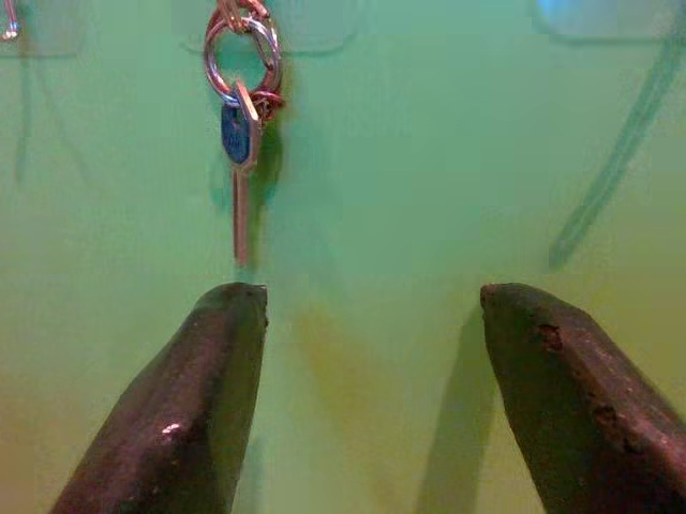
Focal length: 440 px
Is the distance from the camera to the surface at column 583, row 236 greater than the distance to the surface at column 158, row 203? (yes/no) No
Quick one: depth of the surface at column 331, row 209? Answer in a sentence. The surface at column 331, row 209 has a depth from the camera of 11.8 cm.
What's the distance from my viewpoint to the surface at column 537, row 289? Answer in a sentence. The surface at column 537, row 289 has a depth from the camera of 9.3 cm.
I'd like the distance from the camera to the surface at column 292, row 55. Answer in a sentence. The surface at column 292, row 55 lies at roughly 11.0 cm from the camera.
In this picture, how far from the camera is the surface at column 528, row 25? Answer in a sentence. Relative to the camera, the surface at column 528, row 25 sits at a depth of 9.4 cm.
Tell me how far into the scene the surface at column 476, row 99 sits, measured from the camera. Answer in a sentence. Measured from the camera, the surface at column 476, row 99 is 10.1 cm away.
